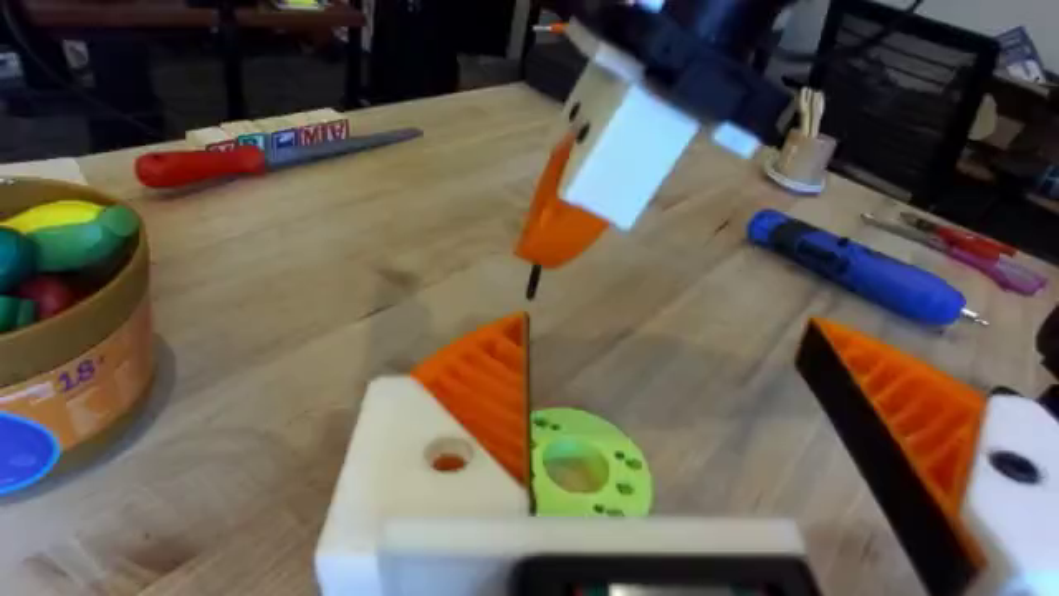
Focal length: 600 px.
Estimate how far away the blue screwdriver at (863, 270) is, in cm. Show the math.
True span ≈ 25.0 cm
Edges: (750, 220), (983, 324)
Span in pixels = √((983 − 750)² + (324 − 220)²) = 255 px
Depth = focal length × true span / span in pixels = 600 × 25.0 / 255 = 58.8 cm
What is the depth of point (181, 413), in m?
0.334
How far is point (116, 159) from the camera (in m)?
0.534
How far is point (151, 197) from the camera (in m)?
0.497
